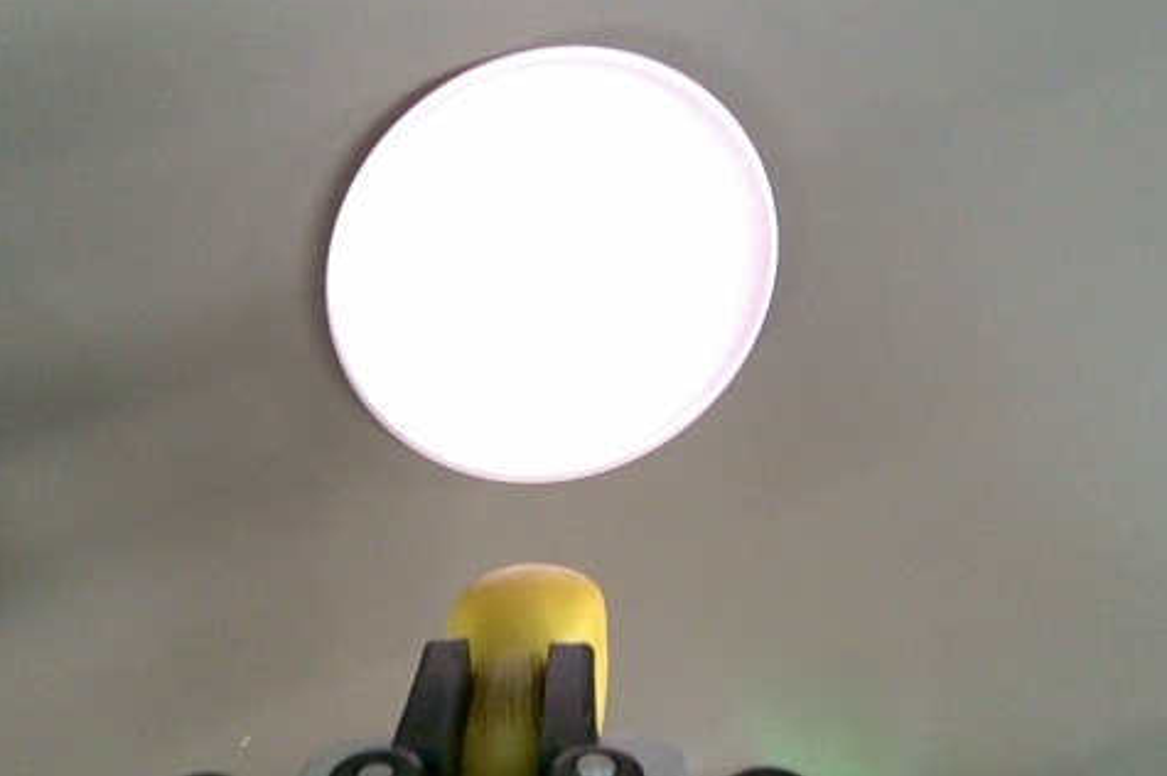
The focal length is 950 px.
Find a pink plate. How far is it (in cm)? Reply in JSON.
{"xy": [551, 261], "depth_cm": 41.4}
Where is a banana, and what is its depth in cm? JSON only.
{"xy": [522, 620], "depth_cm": 16.4}
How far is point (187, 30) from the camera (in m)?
0.348
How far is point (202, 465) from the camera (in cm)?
42.5
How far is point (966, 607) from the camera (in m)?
0.596
